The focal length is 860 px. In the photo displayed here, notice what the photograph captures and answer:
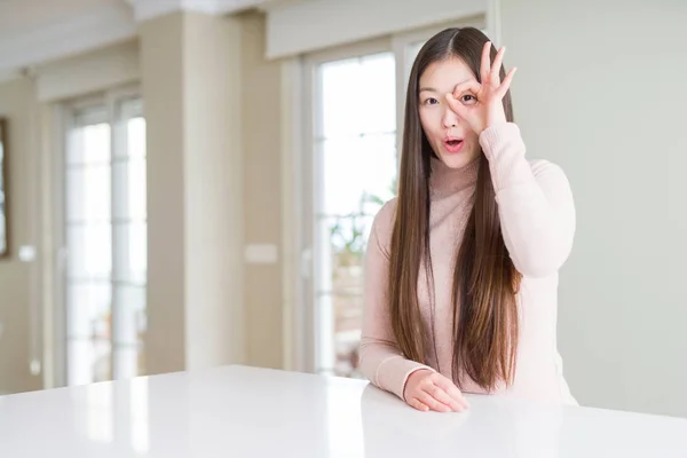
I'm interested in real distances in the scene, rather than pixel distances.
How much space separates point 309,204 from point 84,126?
2.34 meters

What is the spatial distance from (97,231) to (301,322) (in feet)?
6.86

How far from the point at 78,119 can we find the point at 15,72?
0.63 meters

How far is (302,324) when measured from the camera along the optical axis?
452 cm

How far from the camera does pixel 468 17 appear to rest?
3.63 meters

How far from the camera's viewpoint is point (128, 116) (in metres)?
5.60

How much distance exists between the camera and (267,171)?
4.64 metres

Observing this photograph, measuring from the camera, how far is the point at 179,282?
4.61 metres

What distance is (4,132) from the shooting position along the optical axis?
20.9 feet

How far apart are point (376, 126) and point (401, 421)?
3087 mm

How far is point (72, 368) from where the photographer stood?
6074 mm

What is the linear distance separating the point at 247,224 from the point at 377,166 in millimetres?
947

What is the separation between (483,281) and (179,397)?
22.2 inches

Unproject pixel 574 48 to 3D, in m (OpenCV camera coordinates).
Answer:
(0.81, -0.63, 2.99)

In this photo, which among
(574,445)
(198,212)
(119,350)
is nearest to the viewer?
(574,445)

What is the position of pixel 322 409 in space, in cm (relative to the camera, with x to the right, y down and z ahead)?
(-3, 27, 128)

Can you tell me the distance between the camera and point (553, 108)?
10.0 ft

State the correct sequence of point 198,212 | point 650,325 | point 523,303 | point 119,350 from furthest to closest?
point 119,350
point 198,212
point 650,325
point 523,303

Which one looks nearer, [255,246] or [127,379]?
[127,379]

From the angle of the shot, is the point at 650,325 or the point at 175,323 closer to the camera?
the point at 650,325

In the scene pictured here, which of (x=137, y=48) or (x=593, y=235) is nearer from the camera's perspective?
(x=593, y=235)

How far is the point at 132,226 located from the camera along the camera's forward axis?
5613 mm

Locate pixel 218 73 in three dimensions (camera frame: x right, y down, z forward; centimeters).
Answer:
(-69, -85, 470)
